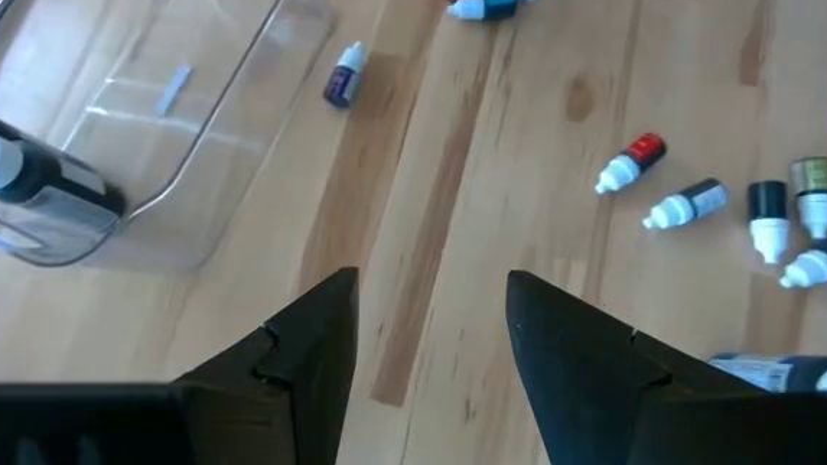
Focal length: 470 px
Would moving the gripper left take it away from the white-capped bottle at pixel (702, 198)? (yes/no)
Yes.
Would translating the gripper in the image's +x direction increase its horizontal distance from the red-labelled bottle at pixel (647, 149)? (yes/no)
No.
What 3D move in camera directions (left/right, up/down, forward/back) takes the red-labelled bottle at pixel (647, 149) to the position of the white cap at pixel (768, 230)? Answer in millimetres.
Right 63 mm, down 49 mm and back 16 mm.
Will the fingertips go beyond the white-capped bottle at pixel (702, 198) if the gripper is pushed forward 310 mm? (yes/no)
Yes.
